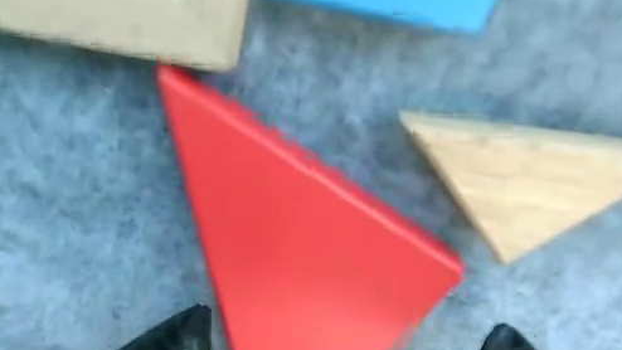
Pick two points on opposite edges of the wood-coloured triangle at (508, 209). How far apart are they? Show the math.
Actual size ≈ 2.5 cm
Edge pixels: (502, 262), (520, 126)
Size in pixels = √((520 - 502)² + (262 - 126)²) = 137 px
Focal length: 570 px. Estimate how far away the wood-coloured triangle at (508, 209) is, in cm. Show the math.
Depth = focal length × actual size / size in pixels = 570 × 2.5 / 137 = 10.4 cm
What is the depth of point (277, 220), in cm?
10.0
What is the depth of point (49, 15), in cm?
8.9
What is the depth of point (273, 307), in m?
0.108
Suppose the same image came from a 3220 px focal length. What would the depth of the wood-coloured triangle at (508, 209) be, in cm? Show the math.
Depth = focal length × actual size / size in pixels = 3220 × 2.5 / 137 = 58.8 cm
